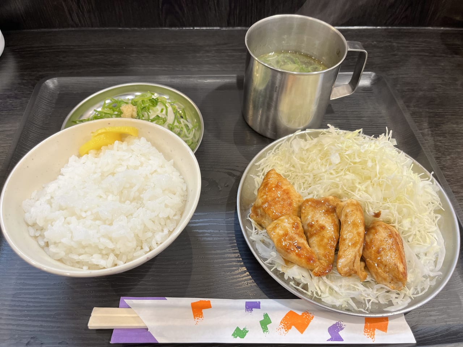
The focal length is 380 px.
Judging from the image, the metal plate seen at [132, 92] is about 5.0 inches long.
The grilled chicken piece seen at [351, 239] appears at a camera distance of 10.5 inches.
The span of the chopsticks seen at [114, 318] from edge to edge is 0.6 inches.
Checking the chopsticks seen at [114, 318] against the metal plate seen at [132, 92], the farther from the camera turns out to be the metal plate.
